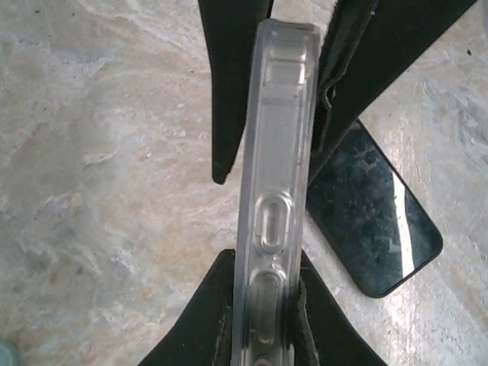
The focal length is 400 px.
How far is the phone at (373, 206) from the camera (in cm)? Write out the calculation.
Physical size ~ 7.4 cm
Edges: (327, 239), (405, 184)
Size in the image = sqrt((405 - 327)**2 + (239 - 184)**2) = 95 px
Depth = focal length * physical size / size in the image = 400 * 7.4 / 95 = 31.2 cm
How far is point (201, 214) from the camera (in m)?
0.293
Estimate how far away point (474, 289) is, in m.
0.295
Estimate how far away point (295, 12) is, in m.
0.354
